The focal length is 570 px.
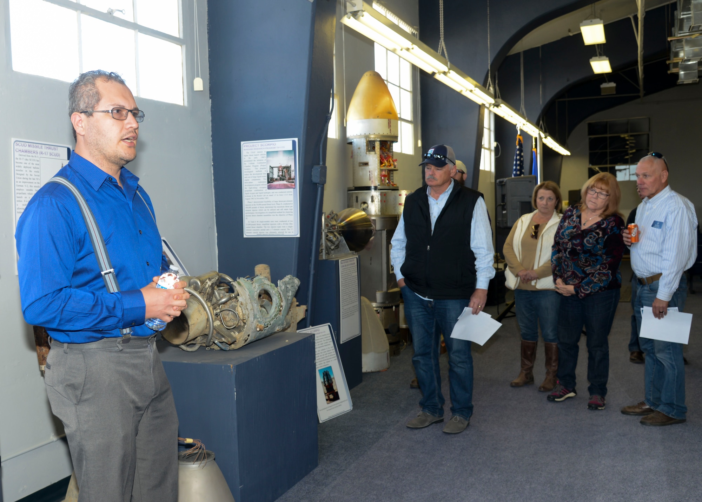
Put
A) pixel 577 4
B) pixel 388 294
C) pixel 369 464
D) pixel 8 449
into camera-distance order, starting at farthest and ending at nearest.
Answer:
pixel 577 4 → pixel 388 294 → pixel 369 464 → pixel 8 449

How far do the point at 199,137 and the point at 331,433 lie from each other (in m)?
2.15

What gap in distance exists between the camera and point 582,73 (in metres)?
12.9

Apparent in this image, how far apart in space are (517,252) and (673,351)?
4.47 feet

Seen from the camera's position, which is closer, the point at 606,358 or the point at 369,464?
the point at 369,464

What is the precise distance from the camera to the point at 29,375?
2.81 metres

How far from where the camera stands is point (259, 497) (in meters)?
2.72

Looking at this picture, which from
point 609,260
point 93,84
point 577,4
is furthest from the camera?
point 577,4

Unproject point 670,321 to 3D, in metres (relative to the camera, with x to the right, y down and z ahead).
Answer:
(1.97, 0.43, 3.54)

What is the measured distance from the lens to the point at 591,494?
2.84 meters

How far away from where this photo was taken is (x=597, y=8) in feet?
35.7

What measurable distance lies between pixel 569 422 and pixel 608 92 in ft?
35.5

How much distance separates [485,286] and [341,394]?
53.1 inches

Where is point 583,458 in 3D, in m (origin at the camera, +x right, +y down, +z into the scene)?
(1.32, 1.18, 3.26)

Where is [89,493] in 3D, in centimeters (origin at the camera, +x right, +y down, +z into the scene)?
(-79, 73, 173)

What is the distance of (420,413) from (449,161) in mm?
1705

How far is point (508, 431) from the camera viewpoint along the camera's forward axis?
369cm

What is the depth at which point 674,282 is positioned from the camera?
3467 mm

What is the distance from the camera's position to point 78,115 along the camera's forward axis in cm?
177

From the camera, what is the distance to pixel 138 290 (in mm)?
1699

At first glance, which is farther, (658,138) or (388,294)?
(658,138)

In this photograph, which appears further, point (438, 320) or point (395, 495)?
point (438, 320)

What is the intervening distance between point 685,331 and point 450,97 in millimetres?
5396
